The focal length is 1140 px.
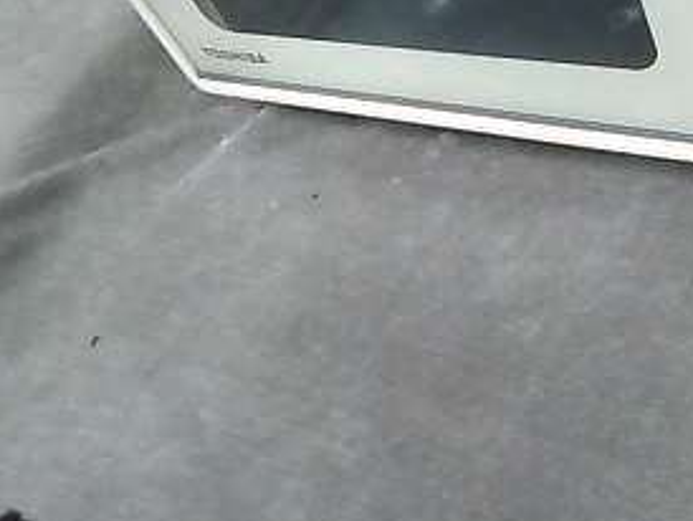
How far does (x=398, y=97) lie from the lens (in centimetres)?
50.1

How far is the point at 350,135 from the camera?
0.547 metres

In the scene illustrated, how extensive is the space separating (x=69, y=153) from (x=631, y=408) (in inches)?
14.52

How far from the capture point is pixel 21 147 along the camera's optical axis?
663 millimetres

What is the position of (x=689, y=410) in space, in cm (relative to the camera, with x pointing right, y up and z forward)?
(11.7, -5.2, 38.4)

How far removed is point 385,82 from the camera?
49.7 centimetres

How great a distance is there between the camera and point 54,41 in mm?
721

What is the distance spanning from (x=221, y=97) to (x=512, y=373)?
0.261 metres

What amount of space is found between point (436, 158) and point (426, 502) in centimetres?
17.0

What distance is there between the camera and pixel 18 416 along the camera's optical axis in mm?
529

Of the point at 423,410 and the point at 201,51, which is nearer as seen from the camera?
the point at 423,410

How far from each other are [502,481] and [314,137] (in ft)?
0.725

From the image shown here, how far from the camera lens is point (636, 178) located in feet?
1.493

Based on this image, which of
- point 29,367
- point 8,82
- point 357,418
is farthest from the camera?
point 8,82

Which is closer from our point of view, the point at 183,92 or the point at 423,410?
the point at 423,410

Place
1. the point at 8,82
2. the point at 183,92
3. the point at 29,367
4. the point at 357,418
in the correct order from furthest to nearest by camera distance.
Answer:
1. the point at 8,82
2. the point at 183,92
3. the point at 29,367
4. the point at 357,418

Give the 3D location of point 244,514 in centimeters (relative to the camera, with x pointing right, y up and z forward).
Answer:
(-3.9, -9.8, 44.0)

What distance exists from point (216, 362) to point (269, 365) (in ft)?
0.091

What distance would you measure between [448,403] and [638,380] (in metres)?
0.073

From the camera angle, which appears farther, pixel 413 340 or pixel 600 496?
pixel 413 340

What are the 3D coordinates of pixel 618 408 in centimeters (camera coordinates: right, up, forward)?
(9.6, -5.2, 39.7)

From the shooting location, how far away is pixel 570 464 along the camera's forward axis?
39.3cm

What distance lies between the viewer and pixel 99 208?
59.7cm
